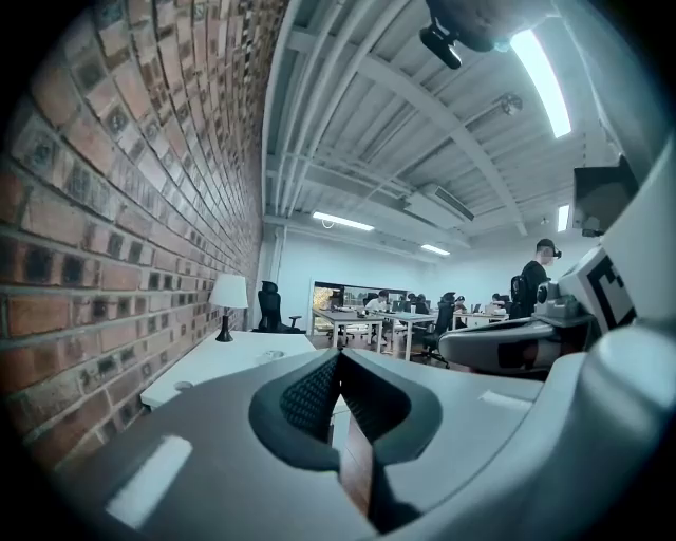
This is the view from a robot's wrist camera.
[request] Compute the depth of the spot at (300, 218) in camera coordinates. Measure in feet. Tell me briefly.
[reply] I'd say 10.9 feet.
[request] The spot at (314, 261) or the spot at (427, 178), farther from camera? Tell me briefly.
[reply] I'd go with the spot at (314, 261).
[request] Which of the spot at (368, 174) and the spot at (293, 224) is at the greater distance from the camera? Tell me briefly.
[reply] Probably the spot at (293, 224).
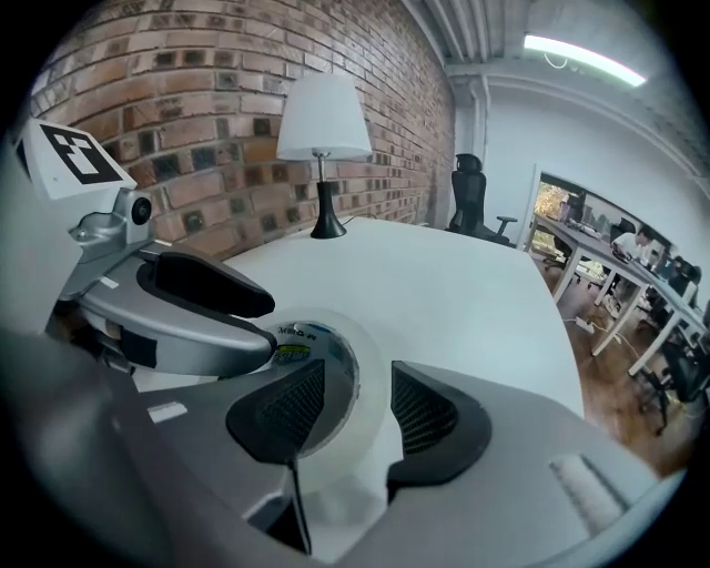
[request] Compute the depth of the spot at (293, 260) in camera coordinates. Measure in feet. Tell me briefly.
[reply] I'd say 1.0 feet.
[request] The spot at (281, 294) or the spot at (287, 189), farther from camera? Tell me briefly.
[reply] I'd go with the spot at (287, 189).
[request] Which of the spot at (353, 198) and the lamp located at (323, 133) is at the greater distance from the camera? Tell me briefly.
[reply] Probably the spot at (353, 198).
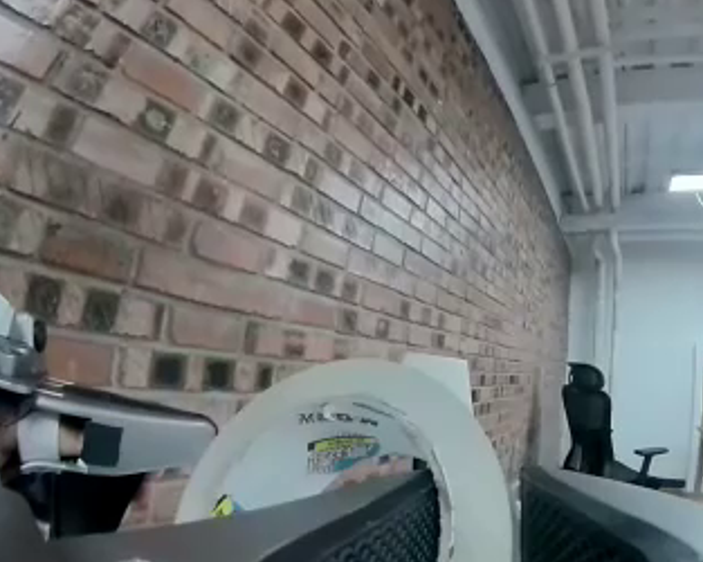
[request] Compute the depth of the spot at (475, 291) in camera coordinates. Measure in feet. Tell me briefly.
[reply] I'd say 3.8 feet.
[request] The spot at (232, 156) or the spot at (643, 324), farther from camera? Tell me briefly.
[reply] I'd go with the spot at (643, 324).
[request] Which of the spot at (239, 342) and the spot at (475, 261) is at the greater distance from the camera? Tell me briefly.
[reply] Probably the spot at (475, 261).
